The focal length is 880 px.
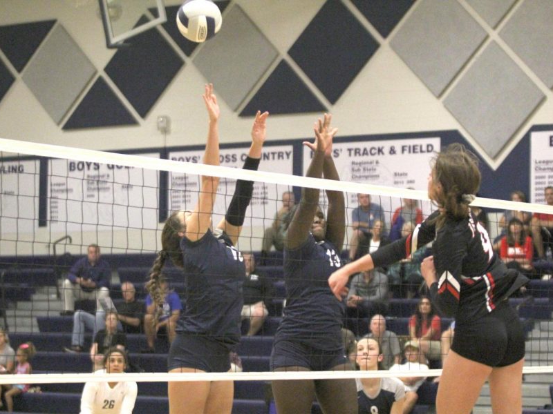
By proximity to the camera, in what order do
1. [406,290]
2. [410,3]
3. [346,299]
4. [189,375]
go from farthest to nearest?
[410,3], [406,290], [346,299], [189,375]

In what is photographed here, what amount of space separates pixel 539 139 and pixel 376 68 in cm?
323

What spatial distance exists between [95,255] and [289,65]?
17.4 feet

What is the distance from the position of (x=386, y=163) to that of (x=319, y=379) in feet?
35.2

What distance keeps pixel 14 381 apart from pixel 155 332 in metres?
7.81

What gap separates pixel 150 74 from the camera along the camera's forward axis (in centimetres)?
1790

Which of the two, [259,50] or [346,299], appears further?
[259,50]

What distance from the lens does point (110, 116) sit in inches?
715

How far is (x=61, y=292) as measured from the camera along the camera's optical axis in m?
16.3

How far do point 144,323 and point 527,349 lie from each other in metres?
5.89

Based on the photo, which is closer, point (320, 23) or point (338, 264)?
point (338, 264)

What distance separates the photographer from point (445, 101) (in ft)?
51.4

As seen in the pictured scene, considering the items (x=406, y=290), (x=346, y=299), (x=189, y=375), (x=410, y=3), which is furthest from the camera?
(x=410, y=3)

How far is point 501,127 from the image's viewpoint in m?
15.3

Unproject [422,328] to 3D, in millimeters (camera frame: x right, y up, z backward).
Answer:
(1827, -1523, -11023)

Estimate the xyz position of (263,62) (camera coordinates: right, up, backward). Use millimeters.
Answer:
(-248, 2808, -17015)

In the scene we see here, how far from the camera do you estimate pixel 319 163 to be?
602 cm

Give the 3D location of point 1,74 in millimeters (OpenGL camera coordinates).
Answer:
(-5989, 2900, -19102)

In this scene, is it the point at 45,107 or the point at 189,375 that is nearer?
the point at 189,375

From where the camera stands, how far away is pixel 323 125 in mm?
5951

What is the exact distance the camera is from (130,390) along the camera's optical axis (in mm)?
9345

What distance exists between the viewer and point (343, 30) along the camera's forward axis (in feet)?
53.9

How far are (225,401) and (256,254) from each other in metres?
10.6
